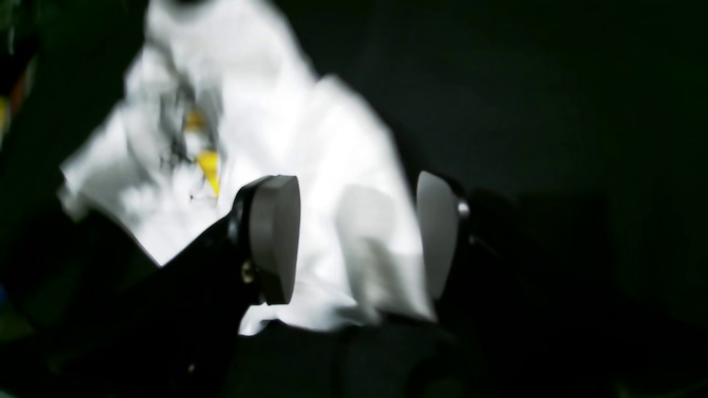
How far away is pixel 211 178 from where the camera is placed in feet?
0.90

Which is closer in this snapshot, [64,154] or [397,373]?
[397,373]

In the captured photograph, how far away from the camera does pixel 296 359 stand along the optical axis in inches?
8.57

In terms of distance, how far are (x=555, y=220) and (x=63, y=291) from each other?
17.21 inches

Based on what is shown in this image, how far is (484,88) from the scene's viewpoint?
0.751 feet

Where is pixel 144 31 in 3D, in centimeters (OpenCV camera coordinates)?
(-25.5, -20.4, 36.4)

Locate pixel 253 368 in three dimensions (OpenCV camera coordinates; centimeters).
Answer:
(-7.5, 12.6, 22.5)

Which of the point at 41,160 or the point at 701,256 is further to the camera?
the point at 41,160

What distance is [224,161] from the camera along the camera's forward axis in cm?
27.2

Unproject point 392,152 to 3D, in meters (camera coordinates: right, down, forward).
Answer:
(0.029, -0.036, 0.235)

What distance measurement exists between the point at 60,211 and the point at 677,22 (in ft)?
1.89

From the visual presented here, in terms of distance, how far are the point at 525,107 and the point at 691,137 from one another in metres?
0.10

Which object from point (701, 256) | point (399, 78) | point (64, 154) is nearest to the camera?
point (701, 256)

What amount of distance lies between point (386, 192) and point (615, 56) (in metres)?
0.19

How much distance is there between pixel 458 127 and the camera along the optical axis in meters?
0.23

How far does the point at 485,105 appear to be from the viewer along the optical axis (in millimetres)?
225

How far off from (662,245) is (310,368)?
0.764 ft

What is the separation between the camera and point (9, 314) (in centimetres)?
30.8

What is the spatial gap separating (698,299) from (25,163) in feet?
2.09

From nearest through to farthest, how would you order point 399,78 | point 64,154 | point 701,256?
point 701,256 → point 399,78 → point 64,154

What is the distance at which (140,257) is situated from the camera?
279mm

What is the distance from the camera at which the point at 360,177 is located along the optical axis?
235 mm

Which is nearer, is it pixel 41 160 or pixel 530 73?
pixel 530 73
